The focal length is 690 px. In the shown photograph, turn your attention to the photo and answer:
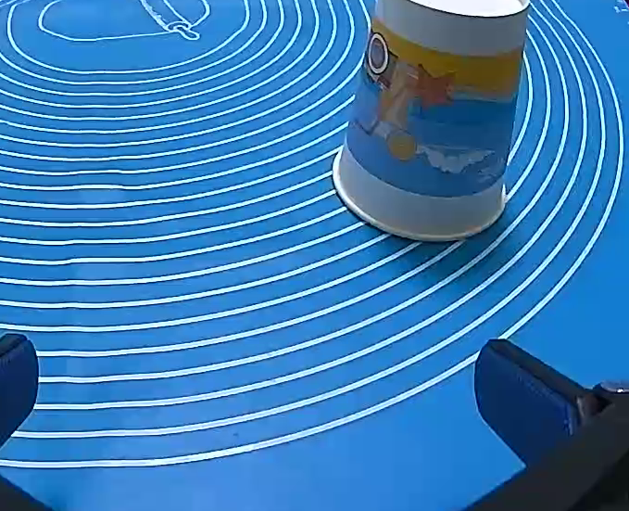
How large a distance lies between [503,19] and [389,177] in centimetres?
6.7

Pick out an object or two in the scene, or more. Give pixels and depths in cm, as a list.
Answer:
- blue mat (168, 223): 24.3 cm

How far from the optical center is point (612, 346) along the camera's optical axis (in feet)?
0.71

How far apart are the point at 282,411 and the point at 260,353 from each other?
0.071ft

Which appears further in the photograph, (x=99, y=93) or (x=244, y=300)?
(x=99, y=93)

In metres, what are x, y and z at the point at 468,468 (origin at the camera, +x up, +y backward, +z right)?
(-0.060, -0.184, 0.043)

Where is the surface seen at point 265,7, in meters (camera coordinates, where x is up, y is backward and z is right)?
(0.139, -0.372, -0.027)

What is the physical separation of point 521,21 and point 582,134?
120mm

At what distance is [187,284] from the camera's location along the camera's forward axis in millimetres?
224

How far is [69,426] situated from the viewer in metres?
0.18

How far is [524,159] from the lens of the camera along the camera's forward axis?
28.9 centimetres

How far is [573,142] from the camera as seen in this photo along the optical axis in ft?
0.99

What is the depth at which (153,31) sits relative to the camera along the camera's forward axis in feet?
1.13

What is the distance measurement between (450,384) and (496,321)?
31 millimetres

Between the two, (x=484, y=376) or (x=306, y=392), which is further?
(x=306, y=392)

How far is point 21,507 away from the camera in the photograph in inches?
2.60

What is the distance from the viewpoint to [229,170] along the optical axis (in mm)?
267

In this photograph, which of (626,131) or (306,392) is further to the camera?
(626,131)
